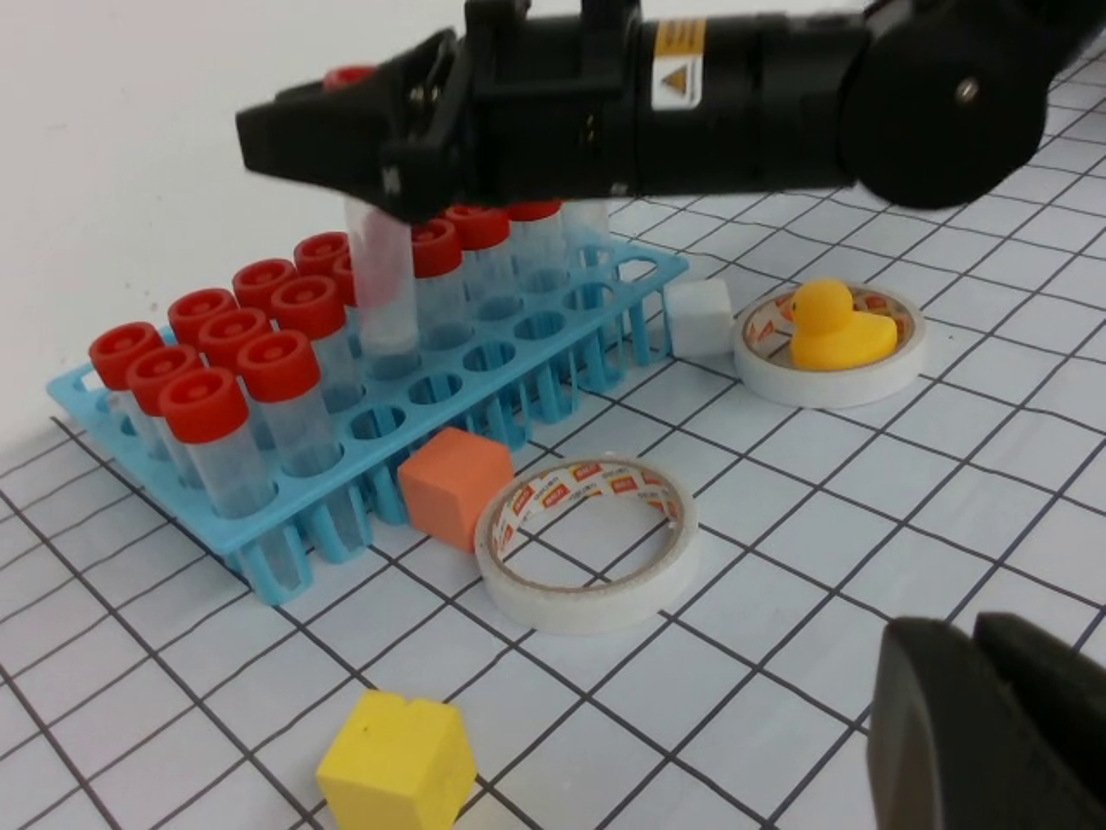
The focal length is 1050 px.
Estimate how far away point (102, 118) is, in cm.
57.1
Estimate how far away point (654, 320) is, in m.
0.582
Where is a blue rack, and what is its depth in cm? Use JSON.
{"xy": [261, 554], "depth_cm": 42.5}
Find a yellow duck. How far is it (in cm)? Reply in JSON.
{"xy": [845, 327], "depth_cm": 50.6}
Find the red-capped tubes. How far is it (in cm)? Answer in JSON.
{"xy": [209, 407], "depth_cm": 38.3}
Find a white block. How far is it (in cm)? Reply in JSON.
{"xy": [700, 319], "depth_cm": 54.3}
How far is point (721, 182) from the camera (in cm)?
33.3
